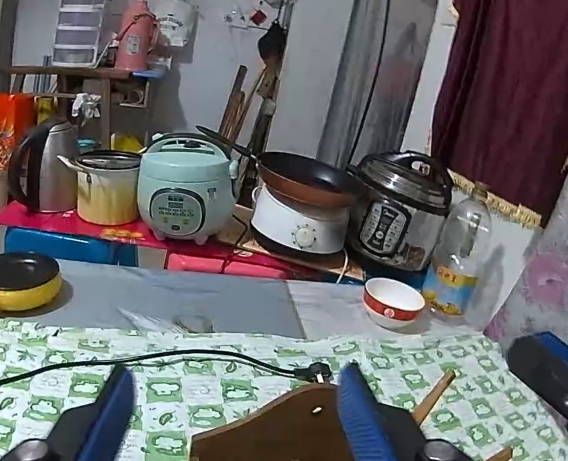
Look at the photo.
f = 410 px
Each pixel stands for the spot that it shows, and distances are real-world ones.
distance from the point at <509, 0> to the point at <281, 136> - 157 centimeters
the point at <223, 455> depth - 22 centimeters
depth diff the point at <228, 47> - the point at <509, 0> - 134 centimeters
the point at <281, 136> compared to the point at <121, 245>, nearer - the point at <121, 245>
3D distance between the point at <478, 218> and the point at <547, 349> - 66 centimeters
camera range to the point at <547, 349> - 14 centimeters
